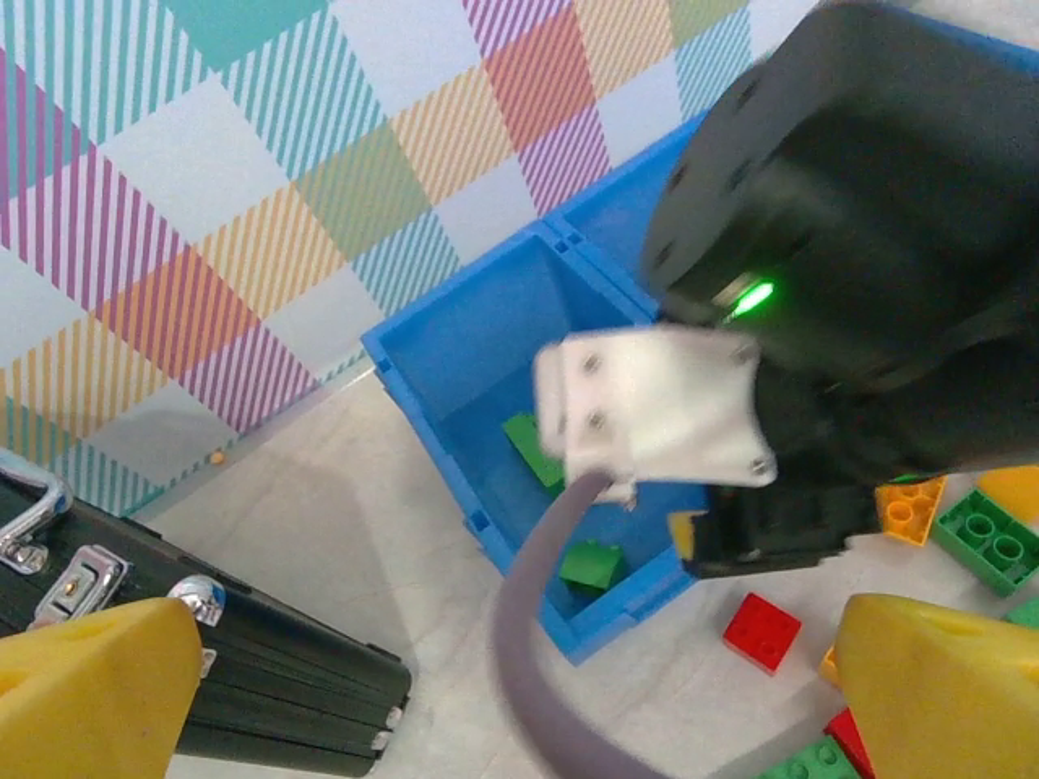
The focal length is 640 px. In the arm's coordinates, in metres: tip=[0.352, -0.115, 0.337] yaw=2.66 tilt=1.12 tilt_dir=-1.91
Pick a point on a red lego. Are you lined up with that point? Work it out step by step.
Red lego: pixel (763, 632)
Spot straight below the gripper: below the image
Gap right in the image ≈ 0.057 m
Gap up in the image ≈ 0.077 m
Image right, in the arm's axes = (cos(yaw), sin(yaw)) = (cos(2.66), sin(2.66)) = (-0.886, 0.463)
Image up, in the arm's axes = (-sin(yaw), cos(yaw)) = (-0.463, -0.886)
Move = gap right × image right + gap up × image up = 0.057 × (-0.886, 0.463) + 0.077 × (-0.463, -0.886) = (-0.086, -0.042) m
Goal = tip + move = (0.352, -0.115) + (-0.086, -0.042) = (0.266, -0.157) m
Distance to move = √((-0.086)² + (-0.042)²) = 0.096 m
Lined up (within 0.02 m)? 0.096 ≥ 0.02, so no
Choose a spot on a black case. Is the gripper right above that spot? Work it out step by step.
Black case: pixel (301, 697)
Spot straight below the gripper: below the image
Gap right in the image ≈ -0.163 m
Gap up in the image ≈ 0.038 m
Image right, in the arm's axes = (cos(yaw), sin(yaw)) = (cos(2.66), sin(2.66)) = (-0.886, 0.463)
Image up, in the arm's axes = (-sin(yaw), cos(yaw)) = (-0.463, -0.886)
Move = gap right × image right + gap up × image up = -0.163 × (-0.886, 0.463) + 0.038 × (-0.463, -0.886) = (0.127, -0.109) m
Goal = tip + move = (0.352, -0.115) + (0.127, -0.109) = (0.479, -0.224) m
Distance to move = √(0.127² + (-0.109)²) = 0.167 m
Lined up (within 0.02 m)? 0.167 ≥ 0.02, so no
